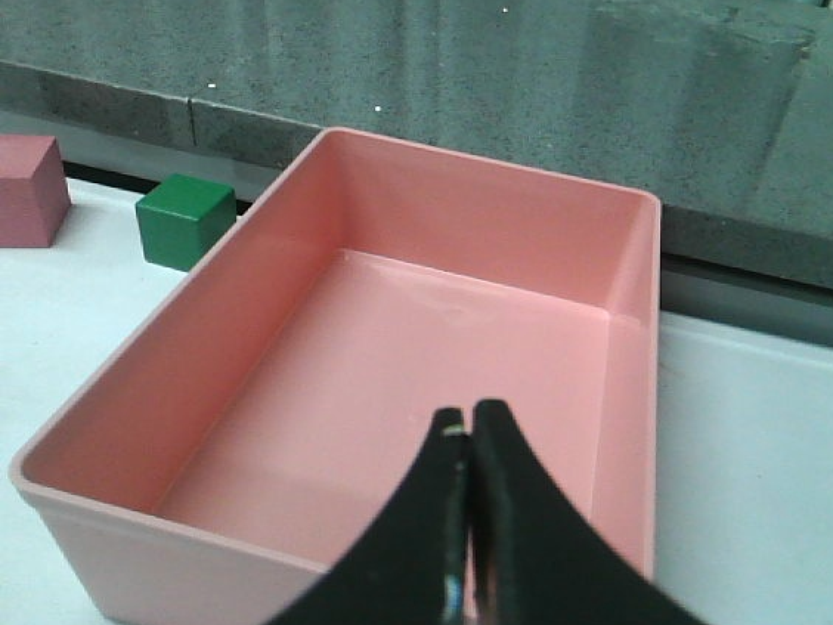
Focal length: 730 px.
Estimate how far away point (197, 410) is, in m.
0.396
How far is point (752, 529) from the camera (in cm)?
41.3
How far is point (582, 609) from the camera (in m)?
0.063
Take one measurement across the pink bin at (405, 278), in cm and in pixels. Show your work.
Physical span: about 25.4 cm
Edge pixels: (92, 377), (655, 387)
Span in the image = sqrt((655 - 92)^2 + (387 - 377)^2) = 563 px
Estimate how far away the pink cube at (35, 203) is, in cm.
51.8
